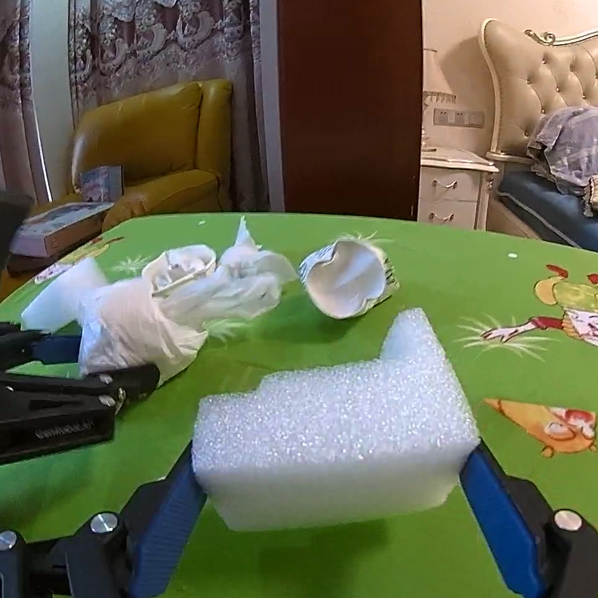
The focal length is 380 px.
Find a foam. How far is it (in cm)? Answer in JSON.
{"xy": [331, 440], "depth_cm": 10.1}
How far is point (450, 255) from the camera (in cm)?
36.6
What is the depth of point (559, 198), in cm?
116.7
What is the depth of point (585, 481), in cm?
15.7
